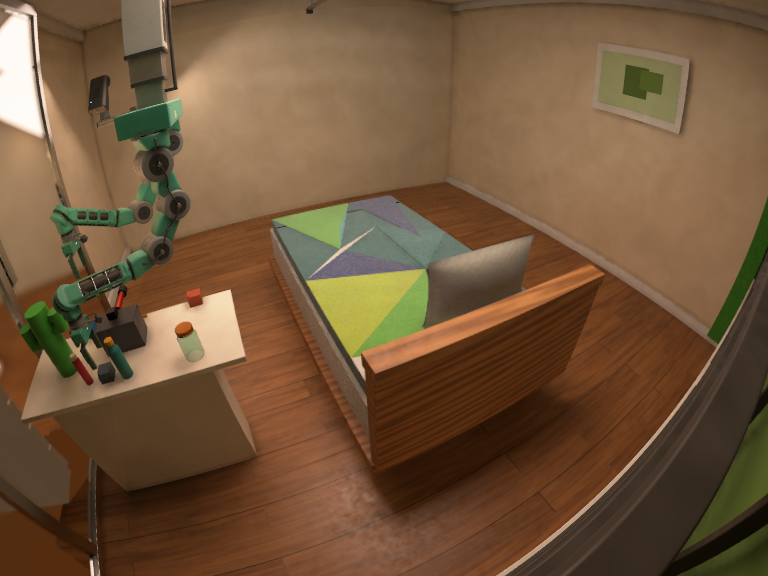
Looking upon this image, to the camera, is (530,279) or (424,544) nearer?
(424,544)

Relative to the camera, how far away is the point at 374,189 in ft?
15.536

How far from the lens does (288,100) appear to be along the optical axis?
3.598 meters

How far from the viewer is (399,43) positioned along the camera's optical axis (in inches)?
147.88

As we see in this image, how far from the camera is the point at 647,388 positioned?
1.883 m

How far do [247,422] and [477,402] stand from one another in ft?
4.040

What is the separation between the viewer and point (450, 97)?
447.6 centimetres

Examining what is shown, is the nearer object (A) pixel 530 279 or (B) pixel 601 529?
(B) pixel 601 529

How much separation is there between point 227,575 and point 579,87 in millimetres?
4426

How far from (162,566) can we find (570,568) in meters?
1.889

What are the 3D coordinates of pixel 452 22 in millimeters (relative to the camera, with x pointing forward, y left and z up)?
(3847, -925, 3584)

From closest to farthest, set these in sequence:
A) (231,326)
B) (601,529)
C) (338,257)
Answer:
(601,529)
(231,326)
(338,257)

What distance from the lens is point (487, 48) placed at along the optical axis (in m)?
3.575

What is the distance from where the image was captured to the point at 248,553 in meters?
1.198

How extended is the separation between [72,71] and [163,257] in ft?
10.062

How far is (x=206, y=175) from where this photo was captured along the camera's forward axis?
3605mm

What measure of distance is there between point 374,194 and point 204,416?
388.6 cm

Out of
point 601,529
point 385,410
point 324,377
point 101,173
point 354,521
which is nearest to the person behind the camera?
point 601,529

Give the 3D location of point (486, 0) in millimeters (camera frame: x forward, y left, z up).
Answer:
(3193, -1228, 3444)

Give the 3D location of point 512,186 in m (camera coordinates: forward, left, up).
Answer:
(4.058, -1.568, 1.239)

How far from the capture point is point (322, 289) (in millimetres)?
1864

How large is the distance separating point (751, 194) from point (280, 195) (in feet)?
15.733

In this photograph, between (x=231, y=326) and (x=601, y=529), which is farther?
(x=231, y=326)
